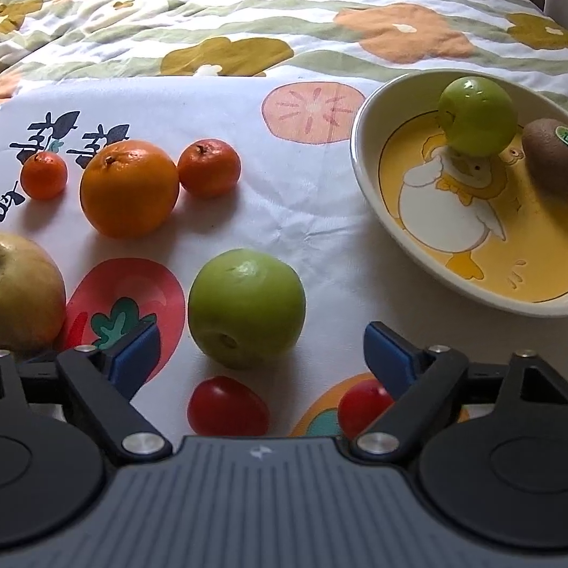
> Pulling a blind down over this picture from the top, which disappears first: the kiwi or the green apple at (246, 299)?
the kiwi
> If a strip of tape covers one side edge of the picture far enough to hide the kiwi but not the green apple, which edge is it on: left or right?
right
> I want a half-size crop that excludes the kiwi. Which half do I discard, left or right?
right
